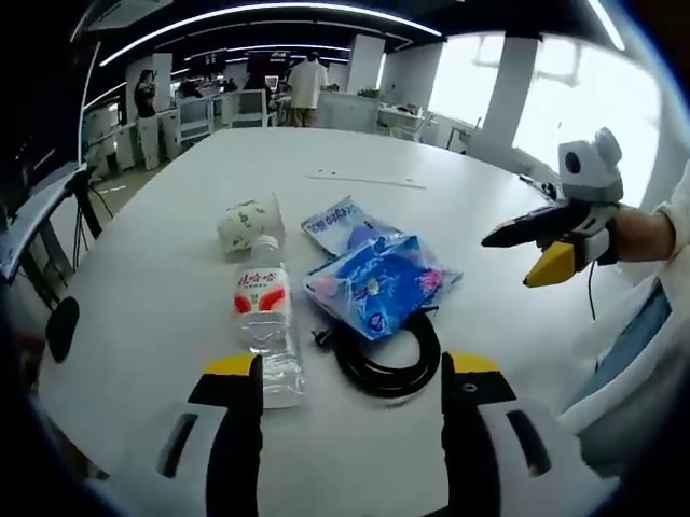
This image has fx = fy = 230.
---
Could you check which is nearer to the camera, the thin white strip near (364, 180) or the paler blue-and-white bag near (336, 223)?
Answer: Looks like the paler blue-and-white bag.
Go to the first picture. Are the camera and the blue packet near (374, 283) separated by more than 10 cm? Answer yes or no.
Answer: yes
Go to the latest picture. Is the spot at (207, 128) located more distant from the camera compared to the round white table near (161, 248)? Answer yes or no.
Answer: yes
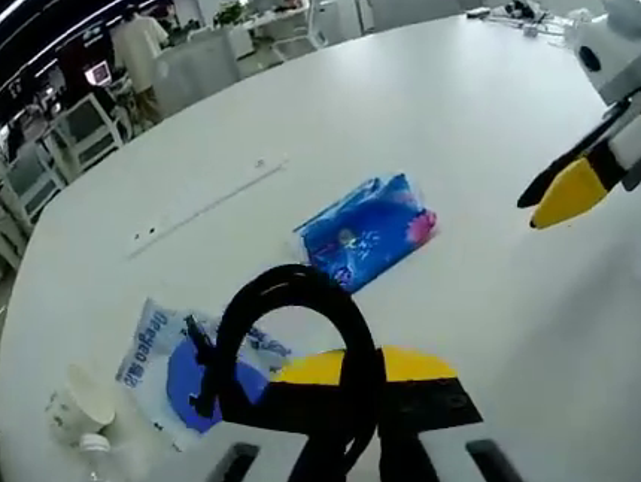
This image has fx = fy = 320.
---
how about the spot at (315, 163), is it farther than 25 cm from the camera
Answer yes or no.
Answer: yes
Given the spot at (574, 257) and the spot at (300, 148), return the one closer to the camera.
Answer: It looks like the spot at (574, 257) is nearer.
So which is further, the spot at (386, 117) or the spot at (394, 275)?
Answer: The spot at (386, 117) is deeper.
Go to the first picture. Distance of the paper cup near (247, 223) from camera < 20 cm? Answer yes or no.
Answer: no
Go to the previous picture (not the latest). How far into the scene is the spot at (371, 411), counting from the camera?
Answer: Its depth is about 16.1 cm.
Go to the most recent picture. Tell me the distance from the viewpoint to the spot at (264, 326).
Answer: Somewhere near 28.0 cm.
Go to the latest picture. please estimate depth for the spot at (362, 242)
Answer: Approximately 30.4 cm.
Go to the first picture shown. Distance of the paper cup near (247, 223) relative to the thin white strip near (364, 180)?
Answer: Roughly 33.7 cm.
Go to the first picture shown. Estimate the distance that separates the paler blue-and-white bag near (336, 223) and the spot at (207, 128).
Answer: 288.7 cm
